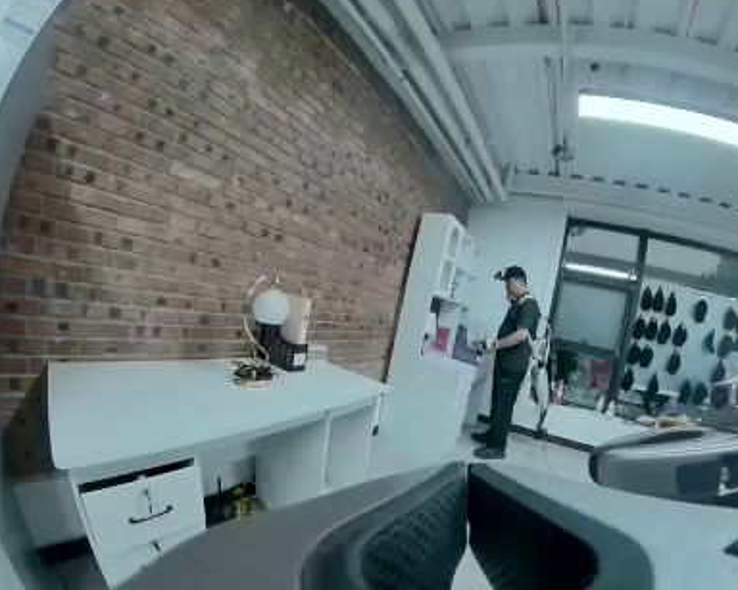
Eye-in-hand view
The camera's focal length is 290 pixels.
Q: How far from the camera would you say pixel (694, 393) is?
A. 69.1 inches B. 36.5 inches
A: A
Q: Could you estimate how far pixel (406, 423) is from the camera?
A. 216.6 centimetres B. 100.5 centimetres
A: A
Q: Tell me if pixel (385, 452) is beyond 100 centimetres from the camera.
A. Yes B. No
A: A
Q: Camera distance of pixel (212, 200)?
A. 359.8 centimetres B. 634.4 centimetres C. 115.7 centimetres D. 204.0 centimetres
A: C
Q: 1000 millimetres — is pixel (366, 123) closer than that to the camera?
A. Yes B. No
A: B
